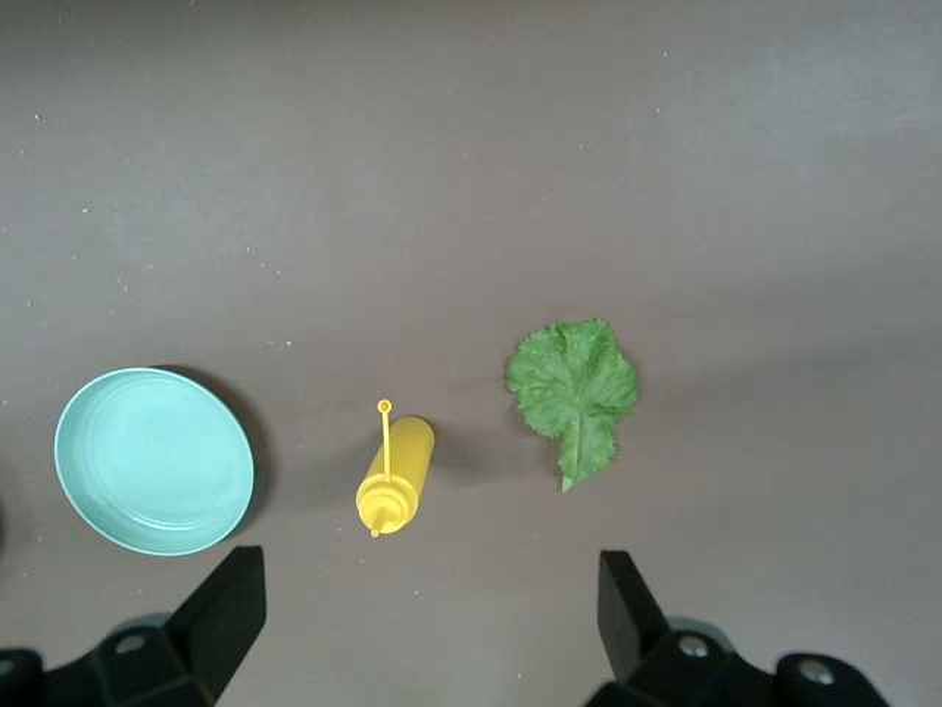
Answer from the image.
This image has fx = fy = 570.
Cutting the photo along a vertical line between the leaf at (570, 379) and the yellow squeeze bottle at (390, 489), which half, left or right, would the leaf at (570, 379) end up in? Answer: right
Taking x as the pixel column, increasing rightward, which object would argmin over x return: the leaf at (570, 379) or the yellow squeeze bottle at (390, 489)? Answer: the yellow squeeze bottle
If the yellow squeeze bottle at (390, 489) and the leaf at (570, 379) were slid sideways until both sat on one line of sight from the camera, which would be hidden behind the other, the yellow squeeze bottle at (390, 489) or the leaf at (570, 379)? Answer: the leaf
